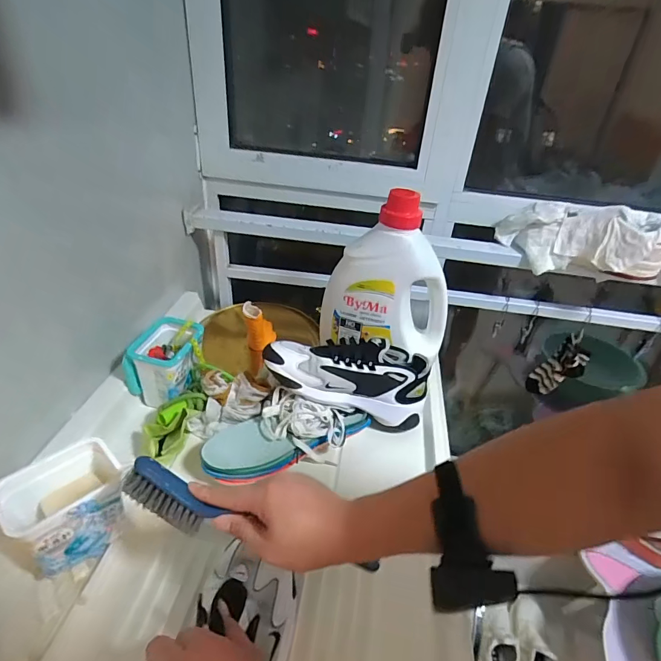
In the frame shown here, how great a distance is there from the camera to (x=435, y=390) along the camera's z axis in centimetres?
81.5

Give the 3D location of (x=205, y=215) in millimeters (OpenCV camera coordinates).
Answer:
(-284, -262, 937)

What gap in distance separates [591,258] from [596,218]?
76 mm

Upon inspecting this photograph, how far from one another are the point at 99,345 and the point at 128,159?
437mm

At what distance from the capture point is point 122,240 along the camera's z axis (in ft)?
3.219

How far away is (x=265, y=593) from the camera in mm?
467

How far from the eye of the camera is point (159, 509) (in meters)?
0.427

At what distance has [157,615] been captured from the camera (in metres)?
0.482

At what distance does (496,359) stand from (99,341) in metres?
1.712

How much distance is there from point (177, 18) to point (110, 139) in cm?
26.9

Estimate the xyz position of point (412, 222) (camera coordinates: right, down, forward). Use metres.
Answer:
(0.131, -0.173, 0.657)

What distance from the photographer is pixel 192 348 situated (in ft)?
2.341

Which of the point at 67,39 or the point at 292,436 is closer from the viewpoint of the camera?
the point at 292,436

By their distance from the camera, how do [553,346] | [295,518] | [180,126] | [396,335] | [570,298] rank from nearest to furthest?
[295,518]
[396,335]
[180,126]
[570,298]
[553,346]

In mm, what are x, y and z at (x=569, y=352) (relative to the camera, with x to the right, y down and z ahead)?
(584, 54, 1008)

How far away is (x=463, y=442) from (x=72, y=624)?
122.2cm

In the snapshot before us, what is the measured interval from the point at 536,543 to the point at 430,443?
1.224ft

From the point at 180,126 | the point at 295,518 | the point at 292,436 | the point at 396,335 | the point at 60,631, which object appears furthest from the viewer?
the point at 180,126

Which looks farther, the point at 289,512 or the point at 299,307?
the point at 299,307

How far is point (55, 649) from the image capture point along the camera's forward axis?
0.450 m

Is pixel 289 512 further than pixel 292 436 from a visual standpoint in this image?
No

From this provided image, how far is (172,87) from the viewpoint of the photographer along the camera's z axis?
0.847 m

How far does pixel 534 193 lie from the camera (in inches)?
38.58
